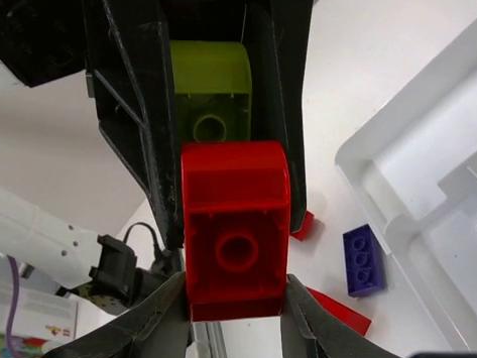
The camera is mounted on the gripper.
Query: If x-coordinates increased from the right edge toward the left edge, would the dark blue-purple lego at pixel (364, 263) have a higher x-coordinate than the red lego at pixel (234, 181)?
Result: No.
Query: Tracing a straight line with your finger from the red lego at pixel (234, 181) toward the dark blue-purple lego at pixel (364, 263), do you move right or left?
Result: Right.
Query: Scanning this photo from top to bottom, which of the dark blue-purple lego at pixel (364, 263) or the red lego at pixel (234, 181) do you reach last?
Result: The dark blue-purple lego.
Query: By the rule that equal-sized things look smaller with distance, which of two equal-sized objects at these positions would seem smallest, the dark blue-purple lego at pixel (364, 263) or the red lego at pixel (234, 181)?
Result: The dark blue-purple lego.
